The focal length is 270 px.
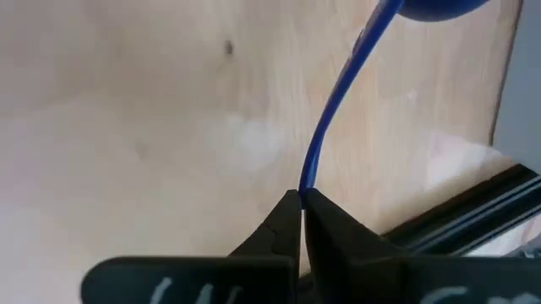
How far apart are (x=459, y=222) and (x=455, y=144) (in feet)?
0.245

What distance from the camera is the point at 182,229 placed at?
0.161 meters

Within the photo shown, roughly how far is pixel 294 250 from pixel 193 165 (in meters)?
0.097

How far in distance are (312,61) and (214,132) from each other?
0.205 feet

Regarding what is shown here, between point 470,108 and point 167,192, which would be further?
point 470,108

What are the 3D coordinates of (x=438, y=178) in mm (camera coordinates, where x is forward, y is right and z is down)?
(241, 148, 23)

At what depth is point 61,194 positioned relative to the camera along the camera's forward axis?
12.5 centimetres

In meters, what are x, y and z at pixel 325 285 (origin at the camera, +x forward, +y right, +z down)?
(0.072, 0.014, 0.035)

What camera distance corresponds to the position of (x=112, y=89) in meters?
0.113

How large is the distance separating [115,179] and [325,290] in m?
0.111

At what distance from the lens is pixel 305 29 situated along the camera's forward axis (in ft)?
0.435

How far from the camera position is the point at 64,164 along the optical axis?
12.0cm

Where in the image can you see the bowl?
[439, 8]

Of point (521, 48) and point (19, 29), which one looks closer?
point (19, 29)

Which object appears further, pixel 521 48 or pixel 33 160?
pixel 521 48

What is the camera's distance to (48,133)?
0.112 metres

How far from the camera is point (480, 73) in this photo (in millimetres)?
197

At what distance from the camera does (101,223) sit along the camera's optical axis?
14.0 cm
